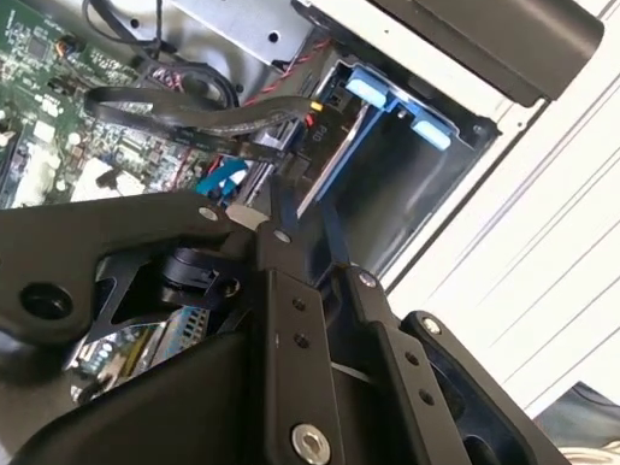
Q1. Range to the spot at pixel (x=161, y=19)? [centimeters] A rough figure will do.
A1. 31 centimeters

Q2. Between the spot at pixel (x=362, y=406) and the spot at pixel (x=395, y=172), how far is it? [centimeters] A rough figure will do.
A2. 20 centimeters

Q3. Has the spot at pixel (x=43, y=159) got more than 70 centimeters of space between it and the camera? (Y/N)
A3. N

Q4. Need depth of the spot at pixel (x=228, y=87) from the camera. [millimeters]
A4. 325 millimeters

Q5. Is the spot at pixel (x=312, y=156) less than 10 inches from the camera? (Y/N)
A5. Y

